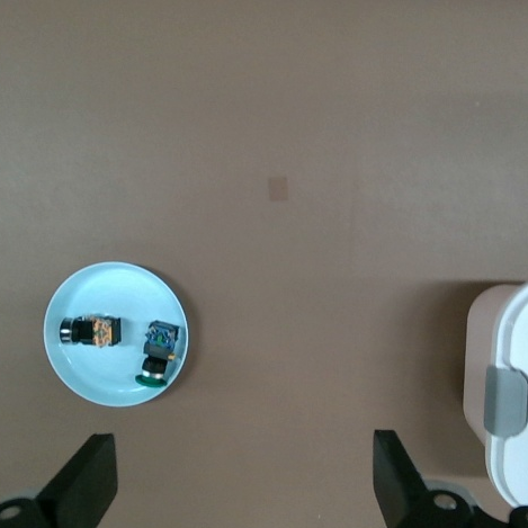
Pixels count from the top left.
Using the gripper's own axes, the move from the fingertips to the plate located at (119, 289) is 7.5 in left, 0.3 in up and 15.7 in forward.
